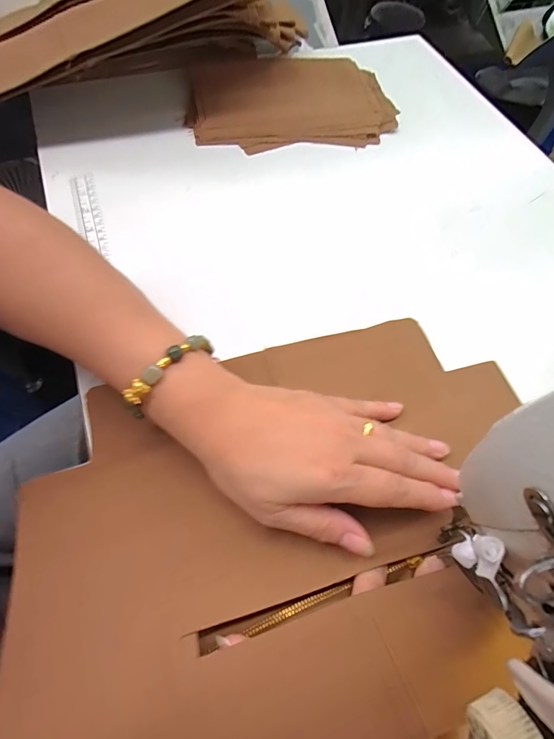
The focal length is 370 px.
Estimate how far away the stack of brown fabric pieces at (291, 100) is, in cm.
42.7
